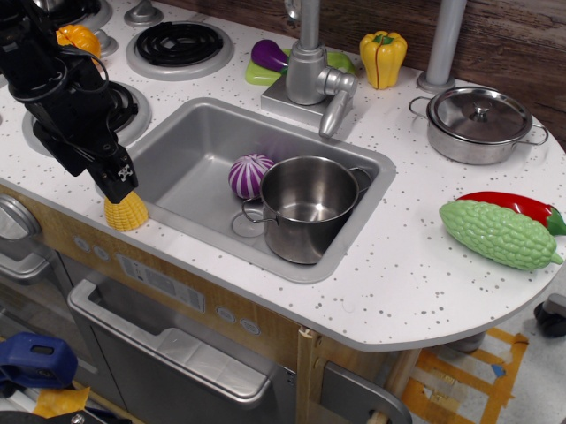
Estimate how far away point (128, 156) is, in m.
0.399
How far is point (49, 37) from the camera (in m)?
0.333
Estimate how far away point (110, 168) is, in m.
0.389
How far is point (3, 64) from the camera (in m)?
0.329
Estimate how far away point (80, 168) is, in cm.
45.2
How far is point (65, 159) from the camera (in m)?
0.436
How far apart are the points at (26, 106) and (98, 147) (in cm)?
8.4
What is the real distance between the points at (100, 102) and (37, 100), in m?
0.050
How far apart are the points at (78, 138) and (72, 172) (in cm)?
7.5
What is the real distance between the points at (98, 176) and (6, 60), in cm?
9.7
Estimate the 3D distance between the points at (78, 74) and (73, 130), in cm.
4.0
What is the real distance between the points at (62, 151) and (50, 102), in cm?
8.2
